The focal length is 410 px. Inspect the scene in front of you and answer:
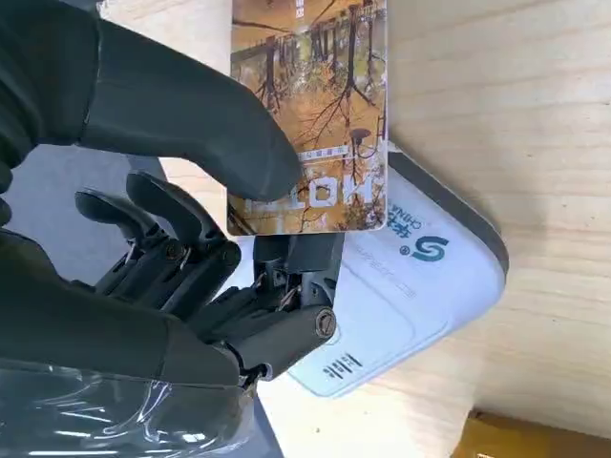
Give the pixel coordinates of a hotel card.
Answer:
[311,105]

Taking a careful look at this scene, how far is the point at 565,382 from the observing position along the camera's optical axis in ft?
0.55

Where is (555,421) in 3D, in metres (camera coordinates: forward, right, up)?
(0.180, 0.108, -0.084)

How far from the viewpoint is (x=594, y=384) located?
0.16m

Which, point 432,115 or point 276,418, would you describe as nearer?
point 432,115

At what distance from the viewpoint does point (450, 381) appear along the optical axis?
0.649ft

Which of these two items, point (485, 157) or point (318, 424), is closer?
point (485, 157)

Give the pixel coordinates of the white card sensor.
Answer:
[426, 286]

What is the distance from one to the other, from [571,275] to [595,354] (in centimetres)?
3.7

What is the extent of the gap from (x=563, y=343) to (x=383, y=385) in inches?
3.75

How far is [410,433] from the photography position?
0.23 metres

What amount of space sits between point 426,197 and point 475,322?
0.216 feet

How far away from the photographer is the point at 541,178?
134 mm

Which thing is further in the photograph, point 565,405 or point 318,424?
point 318,424

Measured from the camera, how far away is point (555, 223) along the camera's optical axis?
0.14 m

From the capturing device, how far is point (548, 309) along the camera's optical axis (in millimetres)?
155

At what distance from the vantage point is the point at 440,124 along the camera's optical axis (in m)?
0.14

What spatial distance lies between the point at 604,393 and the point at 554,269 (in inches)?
2.35

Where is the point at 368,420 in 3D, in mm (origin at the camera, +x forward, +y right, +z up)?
(248, 38, -116)
